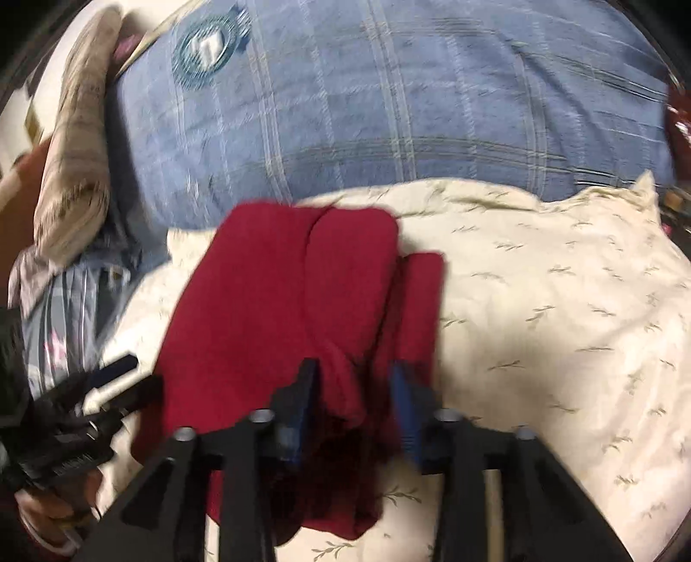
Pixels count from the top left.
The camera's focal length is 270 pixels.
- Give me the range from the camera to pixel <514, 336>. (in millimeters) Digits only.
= 148
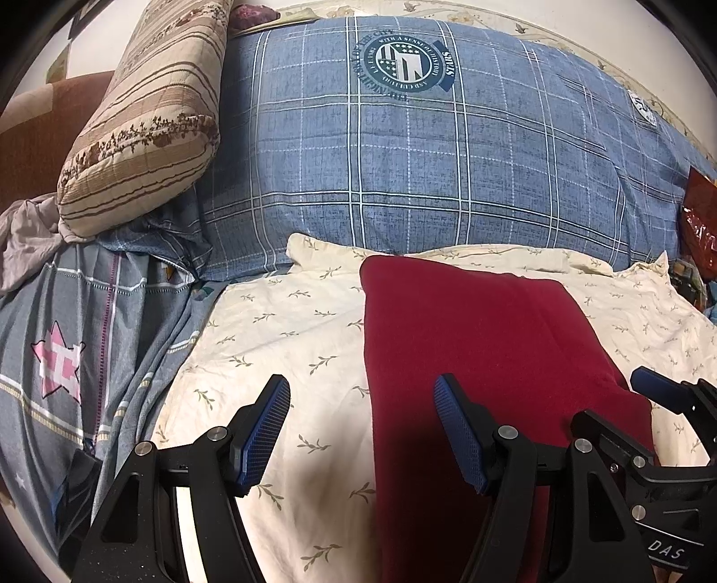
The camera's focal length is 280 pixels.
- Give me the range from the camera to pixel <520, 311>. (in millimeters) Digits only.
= 170
